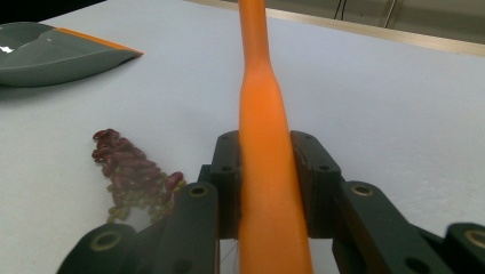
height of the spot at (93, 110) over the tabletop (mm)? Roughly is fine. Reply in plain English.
Its height is 0 mm.
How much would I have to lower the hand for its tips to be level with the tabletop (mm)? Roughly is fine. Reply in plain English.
I'd estimate 60 mm.
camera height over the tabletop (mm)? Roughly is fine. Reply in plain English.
The camera is at 143 mm.
